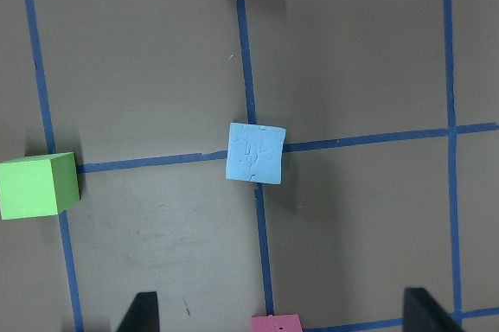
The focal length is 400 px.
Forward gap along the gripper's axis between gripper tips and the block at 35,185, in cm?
about 25.8cm

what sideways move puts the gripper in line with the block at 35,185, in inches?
9.3in to the left

